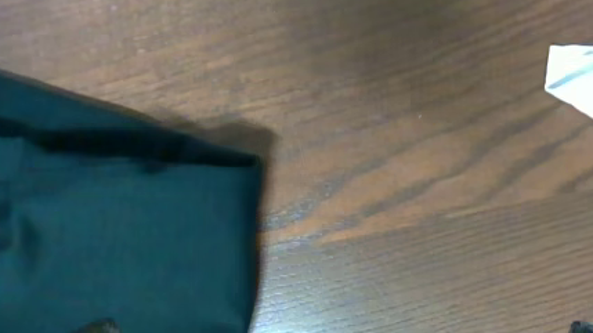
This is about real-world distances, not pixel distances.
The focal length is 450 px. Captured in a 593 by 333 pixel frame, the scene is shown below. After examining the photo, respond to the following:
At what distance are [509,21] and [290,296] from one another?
8.05 inches

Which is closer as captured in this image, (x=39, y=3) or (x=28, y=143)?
(x=28, y=143)

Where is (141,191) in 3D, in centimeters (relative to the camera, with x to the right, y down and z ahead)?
(-8.4, 1.4, 25.5)

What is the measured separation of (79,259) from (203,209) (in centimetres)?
7.1

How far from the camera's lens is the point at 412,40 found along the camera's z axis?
262 mm

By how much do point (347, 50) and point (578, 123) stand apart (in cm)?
14.0

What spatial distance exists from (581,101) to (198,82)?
0.728 ft

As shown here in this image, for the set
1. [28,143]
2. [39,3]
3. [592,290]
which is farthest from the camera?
[39,3]

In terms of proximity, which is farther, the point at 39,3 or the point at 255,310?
the point at 39,3

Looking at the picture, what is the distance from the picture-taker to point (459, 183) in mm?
250

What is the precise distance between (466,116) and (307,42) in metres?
0.10

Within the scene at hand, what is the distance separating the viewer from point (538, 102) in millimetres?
248

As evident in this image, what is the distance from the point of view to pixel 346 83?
0.868 ft

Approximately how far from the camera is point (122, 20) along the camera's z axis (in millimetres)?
286

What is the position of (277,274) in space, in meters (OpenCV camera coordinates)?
(-0.011, 0.063, 0.259)

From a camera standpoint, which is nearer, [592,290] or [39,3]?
[592,290]

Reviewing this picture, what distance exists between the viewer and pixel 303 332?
9.96 inches

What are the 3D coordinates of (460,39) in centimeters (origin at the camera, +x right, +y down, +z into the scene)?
(9.7, -7.4, 25.8)

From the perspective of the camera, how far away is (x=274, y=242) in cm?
26.1

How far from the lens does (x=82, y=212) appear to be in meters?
0.26

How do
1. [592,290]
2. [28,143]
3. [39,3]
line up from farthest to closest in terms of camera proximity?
[39,3] → [28,143] → [592,290]

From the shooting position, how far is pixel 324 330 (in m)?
0.25

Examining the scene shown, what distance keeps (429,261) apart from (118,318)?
174mm
